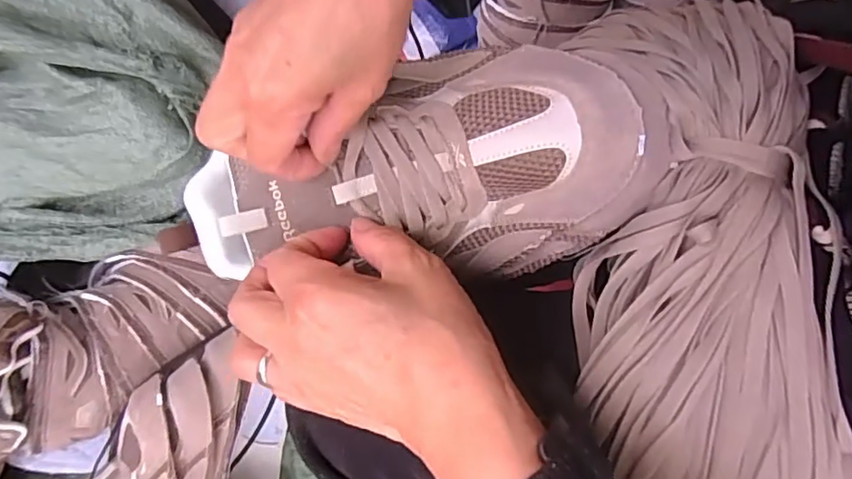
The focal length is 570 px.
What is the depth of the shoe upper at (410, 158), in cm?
32.5
